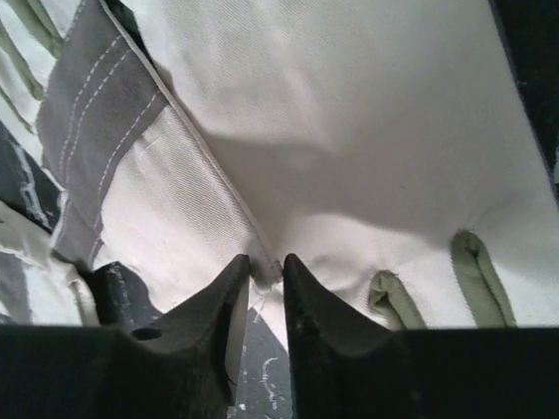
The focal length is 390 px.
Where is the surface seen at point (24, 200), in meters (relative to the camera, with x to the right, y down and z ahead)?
(-0.199, -0.007, 0.298)

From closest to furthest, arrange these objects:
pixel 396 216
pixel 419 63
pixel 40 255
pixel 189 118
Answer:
pixel 419 63
pixel 396 216
pixel 189 118
pixel 40 255

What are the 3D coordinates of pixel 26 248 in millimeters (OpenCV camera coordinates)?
(-192, 29, 290)

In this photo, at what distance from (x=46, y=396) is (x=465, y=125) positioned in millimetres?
124

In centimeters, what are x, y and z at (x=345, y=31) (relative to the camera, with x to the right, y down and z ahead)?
(2.2, -5.9, 13.0)

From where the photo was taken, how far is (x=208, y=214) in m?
0.171

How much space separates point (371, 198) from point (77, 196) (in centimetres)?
17.2

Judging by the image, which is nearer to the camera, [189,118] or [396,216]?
[396,216]

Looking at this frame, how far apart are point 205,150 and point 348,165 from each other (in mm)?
61

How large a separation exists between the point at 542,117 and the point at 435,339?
0.114 meters

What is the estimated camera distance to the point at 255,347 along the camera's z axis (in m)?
0.220

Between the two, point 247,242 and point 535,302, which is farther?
point 247,242

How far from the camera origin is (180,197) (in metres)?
0.175

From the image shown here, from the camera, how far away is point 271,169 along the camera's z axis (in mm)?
158

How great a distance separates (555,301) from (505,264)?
0.018 m

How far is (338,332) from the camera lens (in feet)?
0.244

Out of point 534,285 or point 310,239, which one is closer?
point 534,285

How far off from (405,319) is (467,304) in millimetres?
25

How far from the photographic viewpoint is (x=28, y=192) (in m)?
0.290

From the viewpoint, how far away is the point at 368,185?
142 mm

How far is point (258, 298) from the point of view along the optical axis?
0.608 feet

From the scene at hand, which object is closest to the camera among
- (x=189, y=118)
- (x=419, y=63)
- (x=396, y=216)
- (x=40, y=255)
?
(x=419, y=63)

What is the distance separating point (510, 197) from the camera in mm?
119
